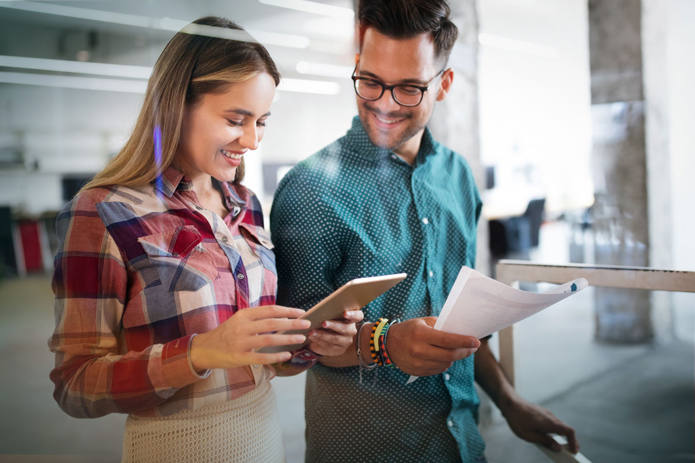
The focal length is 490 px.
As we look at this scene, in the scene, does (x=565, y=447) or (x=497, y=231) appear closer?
(x=565, y=447)

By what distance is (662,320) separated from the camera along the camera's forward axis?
2.76m

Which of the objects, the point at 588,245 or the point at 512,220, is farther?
the point at 512,220

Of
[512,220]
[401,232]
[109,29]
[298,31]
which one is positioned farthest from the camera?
[512,220]

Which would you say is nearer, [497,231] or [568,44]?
[568,44]

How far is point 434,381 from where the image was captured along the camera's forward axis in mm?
1136

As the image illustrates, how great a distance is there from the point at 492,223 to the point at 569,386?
6.49 ft

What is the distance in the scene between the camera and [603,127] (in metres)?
2.78

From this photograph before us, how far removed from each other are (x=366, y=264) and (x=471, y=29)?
1.35m

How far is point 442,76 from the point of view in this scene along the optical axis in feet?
3.79

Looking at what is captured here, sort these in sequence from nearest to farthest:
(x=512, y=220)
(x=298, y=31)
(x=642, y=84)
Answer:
(x=298, y=31) → (x=642, y=84) → (x=512, y=220)

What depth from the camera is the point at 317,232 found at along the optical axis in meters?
1.04

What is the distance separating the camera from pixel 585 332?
3020 mm

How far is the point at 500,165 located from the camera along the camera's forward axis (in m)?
3.67

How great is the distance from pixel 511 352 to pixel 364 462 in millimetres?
490

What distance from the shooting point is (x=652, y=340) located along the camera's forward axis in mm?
2766

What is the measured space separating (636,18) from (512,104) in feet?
2.77

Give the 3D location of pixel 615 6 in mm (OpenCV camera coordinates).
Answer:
(1520, -1280, 2797)

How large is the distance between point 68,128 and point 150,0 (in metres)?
0.25

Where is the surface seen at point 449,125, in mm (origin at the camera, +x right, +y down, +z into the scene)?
(414, -432, 2006)

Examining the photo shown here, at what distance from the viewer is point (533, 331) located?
10.4ft

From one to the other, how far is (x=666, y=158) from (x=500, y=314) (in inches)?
98.8

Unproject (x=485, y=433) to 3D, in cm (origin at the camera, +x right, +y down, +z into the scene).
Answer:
(44, 65, 158)
